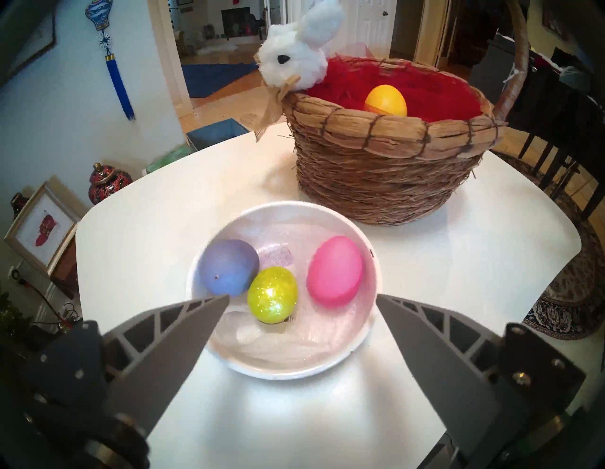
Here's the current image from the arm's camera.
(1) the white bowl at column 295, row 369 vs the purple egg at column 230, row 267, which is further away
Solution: purple egg
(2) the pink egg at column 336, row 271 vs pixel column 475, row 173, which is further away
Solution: pixel column 475, row 173
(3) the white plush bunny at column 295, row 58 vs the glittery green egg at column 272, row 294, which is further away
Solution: white plush bunny
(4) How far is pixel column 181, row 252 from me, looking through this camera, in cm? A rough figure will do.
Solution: 24
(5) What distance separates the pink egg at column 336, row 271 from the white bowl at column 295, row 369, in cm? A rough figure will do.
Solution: 7
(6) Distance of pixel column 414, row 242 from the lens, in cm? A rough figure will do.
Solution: 24
